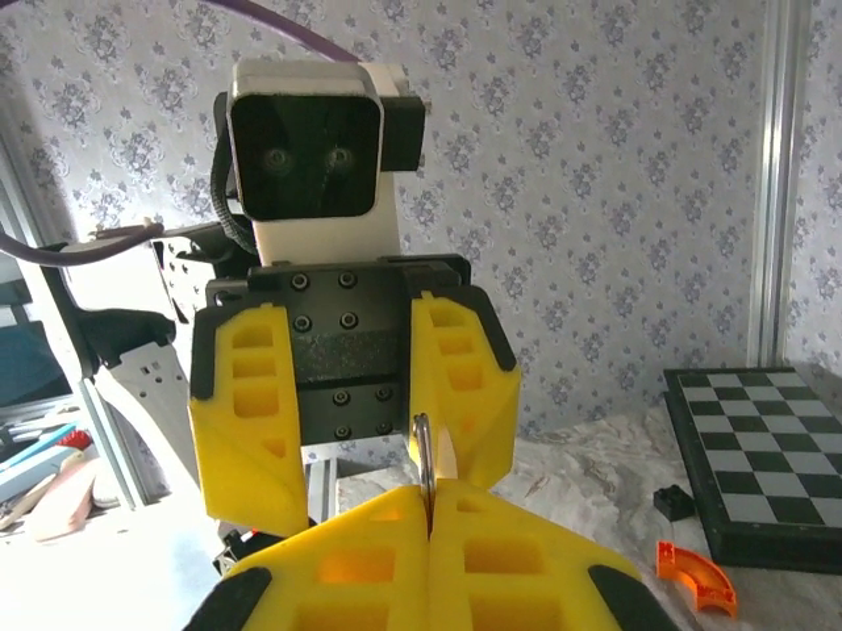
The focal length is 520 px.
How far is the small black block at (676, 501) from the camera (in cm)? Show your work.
Physical size ≈ 4.1 cm
Opposite edges: (656, 507), (692, 498)
Size in the image = √((692 - 656)² + (507 - 498)²) = 37 px
Distance = focal length · physical size / size in the image = 520 · 4.1 / 37 = 57.6 cm
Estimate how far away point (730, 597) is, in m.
0.461
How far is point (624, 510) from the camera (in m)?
0.601
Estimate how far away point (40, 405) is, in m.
1.145
